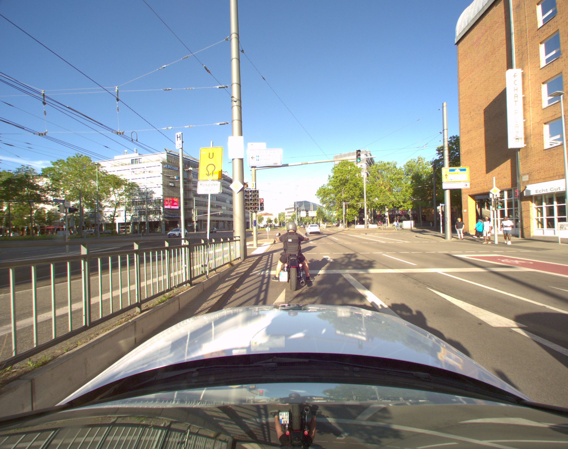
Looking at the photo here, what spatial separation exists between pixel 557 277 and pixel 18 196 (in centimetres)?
6690

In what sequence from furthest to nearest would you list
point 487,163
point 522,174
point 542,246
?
point 487,163 > point 522,174 > point 542,246

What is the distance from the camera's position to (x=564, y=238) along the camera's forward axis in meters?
13.6

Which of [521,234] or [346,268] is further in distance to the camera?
[521,234]

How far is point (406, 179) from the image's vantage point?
6565 centimetres

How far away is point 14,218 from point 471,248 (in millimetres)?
112976

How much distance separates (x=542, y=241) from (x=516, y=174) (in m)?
5.90

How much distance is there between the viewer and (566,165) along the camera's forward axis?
1335cm

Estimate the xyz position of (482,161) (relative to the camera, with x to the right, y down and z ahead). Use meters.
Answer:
(17.63, -5.54, 19.23)

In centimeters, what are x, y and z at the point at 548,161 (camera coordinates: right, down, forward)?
(1749, -409, 1427)

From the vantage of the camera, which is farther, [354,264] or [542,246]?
[542,246]

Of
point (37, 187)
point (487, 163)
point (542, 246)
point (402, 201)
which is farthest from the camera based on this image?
point (402, 201)

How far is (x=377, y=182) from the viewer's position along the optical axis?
64.4 metres

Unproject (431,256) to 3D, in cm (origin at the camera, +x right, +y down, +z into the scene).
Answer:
(639, 147, 944)

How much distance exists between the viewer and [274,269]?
14369mm

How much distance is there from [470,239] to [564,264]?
10.8m

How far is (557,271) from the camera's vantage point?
21.2 feet

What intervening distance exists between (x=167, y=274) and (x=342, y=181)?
62386 mm

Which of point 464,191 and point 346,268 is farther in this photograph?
point 464,191

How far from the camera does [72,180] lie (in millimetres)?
48656

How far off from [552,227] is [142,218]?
81961 mm

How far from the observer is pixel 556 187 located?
13591mm

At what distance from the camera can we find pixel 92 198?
159 ft
